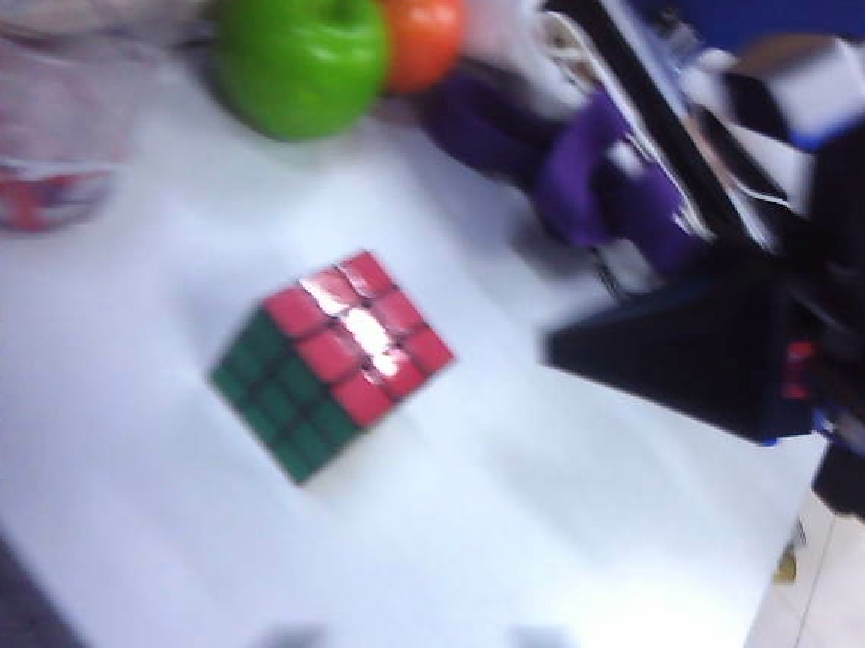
How wide is the cube from the gripper's point of view? Tell me briefly. 7.7cm or so.
